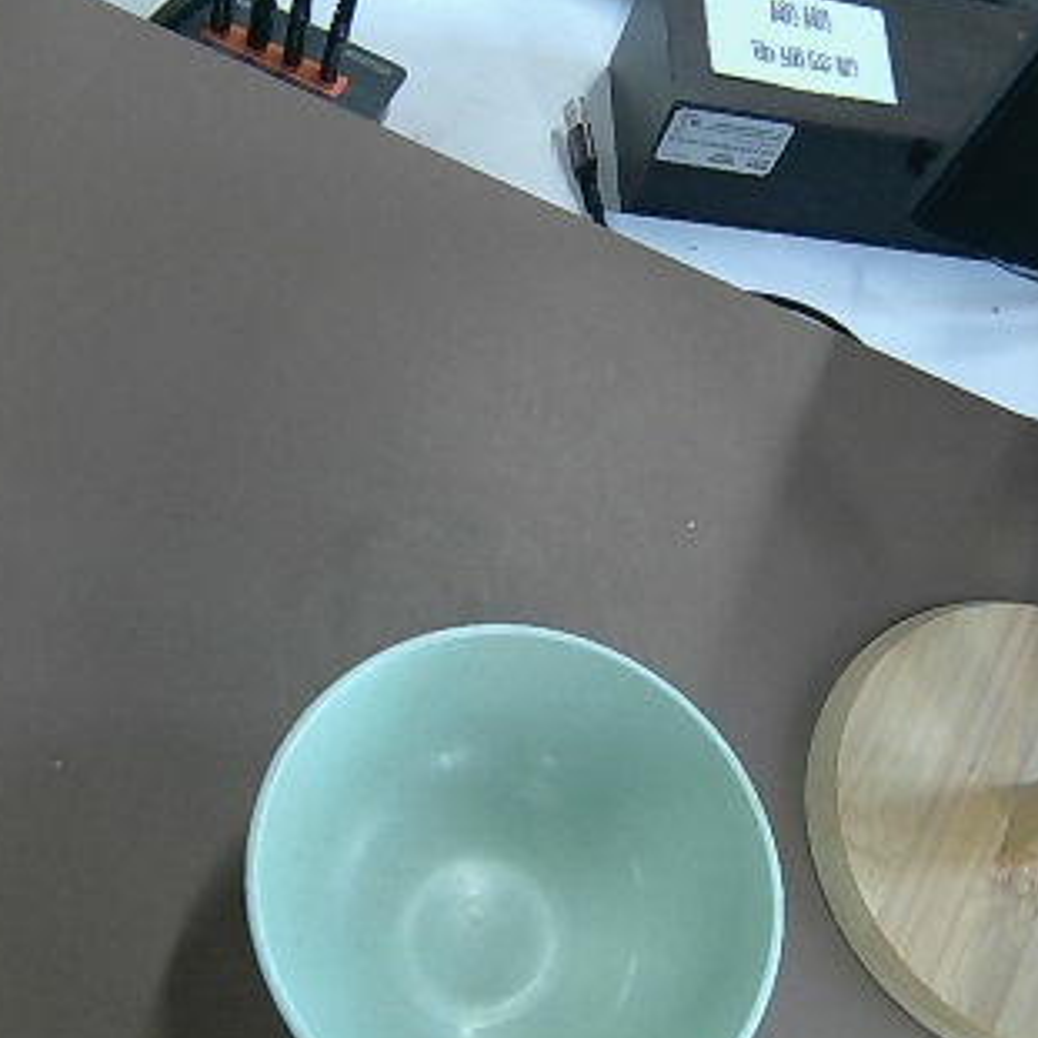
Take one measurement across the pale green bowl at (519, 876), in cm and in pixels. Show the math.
Physical size ≈ 13.3 cm
Edges: (248, 894), (779, 894)
Apparent size = 779 − 248 = 531 px
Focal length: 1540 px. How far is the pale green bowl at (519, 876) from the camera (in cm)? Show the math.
Depth = focal length × physical size / apparent size = 1540 × 13.3 / 531 = 38.6 cm
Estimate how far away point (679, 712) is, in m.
0.402
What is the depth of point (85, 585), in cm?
43.0
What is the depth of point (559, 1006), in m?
0.409
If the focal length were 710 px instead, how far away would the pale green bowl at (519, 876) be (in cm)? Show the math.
Depth = focal length × physical size / apparent size = 710 × 13.3 / 531 = 17.8 cm
